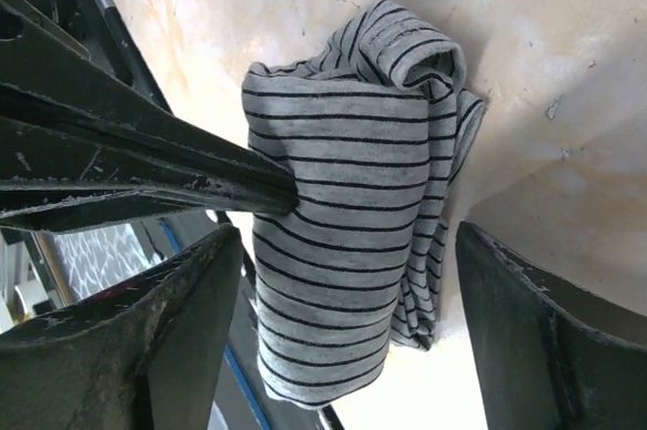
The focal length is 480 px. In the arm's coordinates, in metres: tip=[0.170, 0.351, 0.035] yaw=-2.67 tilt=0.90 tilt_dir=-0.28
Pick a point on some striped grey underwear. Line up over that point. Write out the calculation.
Striped grey underwear: at (364, 114)
Spot straight below the gripper: (350, 233)
Gap right in the picture: about 0.013 m
Gap up in the picture: about 0.041 m
Picture right, in the arm's axes = (cos(yaw), sin(yaw)) = (cos(-2.67), sin(-2.67)) = (-0.891, -0.454)
Picture up, in the arm's axes = (-sin(yaw), cos(yaw)) = (0.454, -0.891)
Move = gap right * picture right + gap up * picture up = 0.013 * (-0.891, -0.454) + 0.041 * (0.454, -0.891) = (0.007, -0.042) m
Target = tip + move = (0.170, 0.351) + (0.007, -0.042) = (0.177, 0.309) m
Distance to move = sqrt(0.007^2 + (-0.042)^2) = 0.043 m
Lined up already (within 0.02 m)? 0.043 >= 0.02, so no
